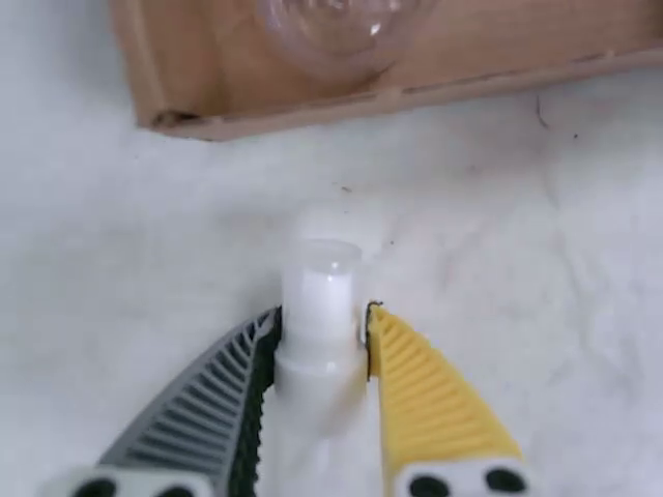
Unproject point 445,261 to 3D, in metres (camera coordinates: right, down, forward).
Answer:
(0.035, 0.004, 0.144)

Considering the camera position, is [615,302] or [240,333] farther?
[615,302]

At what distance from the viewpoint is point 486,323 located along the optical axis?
0.147 m

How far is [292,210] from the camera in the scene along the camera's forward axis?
0.139 m

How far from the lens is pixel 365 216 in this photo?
141 mm

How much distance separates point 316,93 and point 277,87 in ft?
0.037

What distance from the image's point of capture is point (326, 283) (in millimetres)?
114

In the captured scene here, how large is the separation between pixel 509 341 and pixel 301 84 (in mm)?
101

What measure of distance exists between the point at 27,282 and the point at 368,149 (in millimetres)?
107

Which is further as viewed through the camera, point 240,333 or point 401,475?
point 240,333

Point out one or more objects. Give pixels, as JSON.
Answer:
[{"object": "cardboard box", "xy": [311, 104]}, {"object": "clear bottle", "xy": [343, 26]}]

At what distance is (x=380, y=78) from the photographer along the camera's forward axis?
0.134 meters

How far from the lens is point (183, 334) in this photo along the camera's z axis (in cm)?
14.1

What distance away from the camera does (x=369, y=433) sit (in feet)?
0.485

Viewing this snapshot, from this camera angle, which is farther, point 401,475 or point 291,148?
point 291,148

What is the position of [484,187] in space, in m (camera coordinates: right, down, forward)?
(0.046, -0.019, 0.142)

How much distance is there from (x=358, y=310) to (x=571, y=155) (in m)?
0.082

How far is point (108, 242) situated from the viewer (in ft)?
0.448
